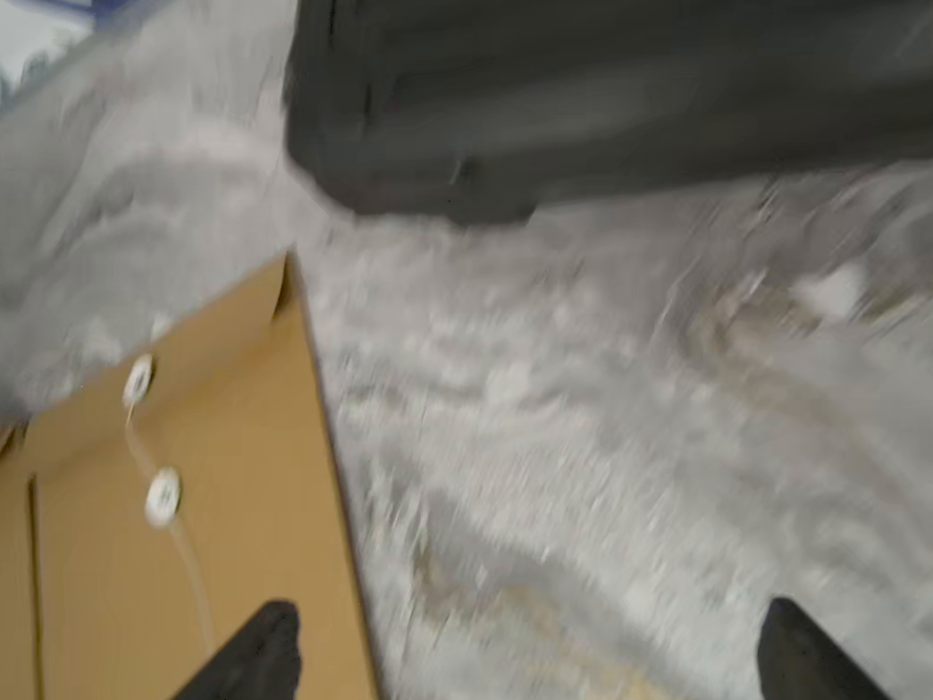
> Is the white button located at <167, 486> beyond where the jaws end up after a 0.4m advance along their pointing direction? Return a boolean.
False
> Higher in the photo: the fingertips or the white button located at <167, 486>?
The white button located at <167, 486>.
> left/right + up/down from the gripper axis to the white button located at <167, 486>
Left by 0.209m, down by 0.155m.
